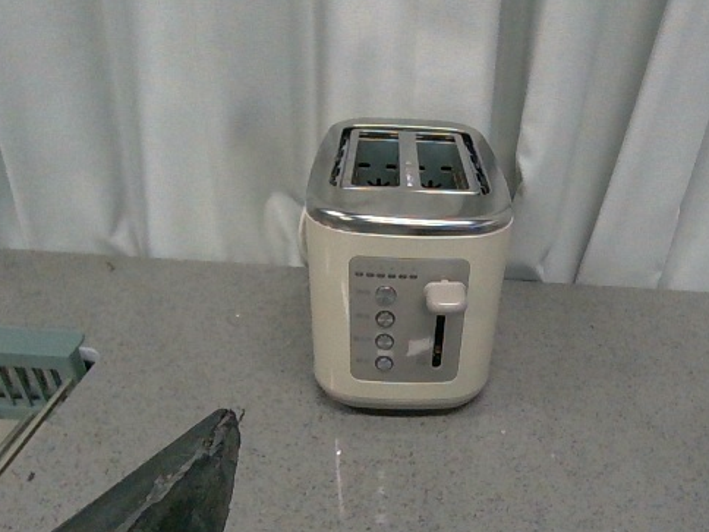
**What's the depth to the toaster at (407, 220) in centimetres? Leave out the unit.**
38.8

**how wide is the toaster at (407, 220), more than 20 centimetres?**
No.

